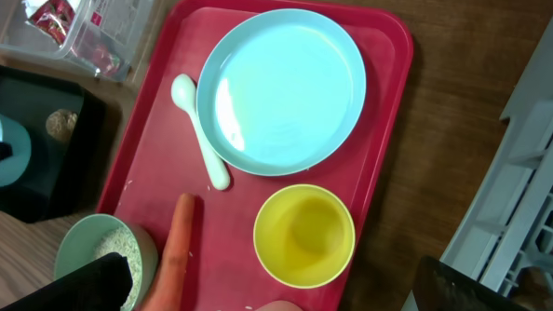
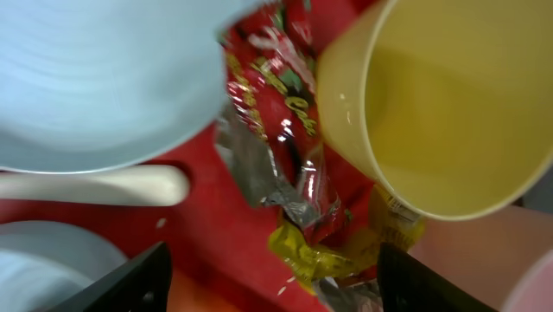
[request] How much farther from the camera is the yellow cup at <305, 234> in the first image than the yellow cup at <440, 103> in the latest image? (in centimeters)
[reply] 16.9
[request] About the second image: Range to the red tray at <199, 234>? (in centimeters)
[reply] 15.6
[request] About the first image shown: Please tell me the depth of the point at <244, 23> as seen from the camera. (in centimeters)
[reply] 34.2
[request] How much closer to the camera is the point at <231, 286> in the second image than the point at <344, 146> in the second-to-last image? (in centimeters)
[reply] 14.3
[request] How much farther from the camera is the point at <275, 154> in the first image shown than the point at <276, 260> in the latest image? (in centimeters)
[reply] 15.5
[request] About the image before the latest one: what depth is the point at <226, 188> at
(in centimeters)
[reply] 33.5
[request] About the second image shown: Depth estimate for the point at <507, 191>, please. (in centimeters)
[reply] 8.3
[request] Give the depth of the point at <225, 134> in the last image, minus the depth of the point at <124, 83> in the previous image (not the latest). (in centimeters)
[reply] -29.3
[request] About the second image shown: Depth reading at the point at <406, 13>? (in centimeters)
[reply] 11.4
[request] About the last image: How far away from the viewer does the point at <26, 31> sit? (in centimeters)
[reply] 11.9
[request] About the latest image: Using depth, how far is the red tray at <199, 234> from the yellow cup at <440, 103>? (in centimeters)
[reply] 13.7
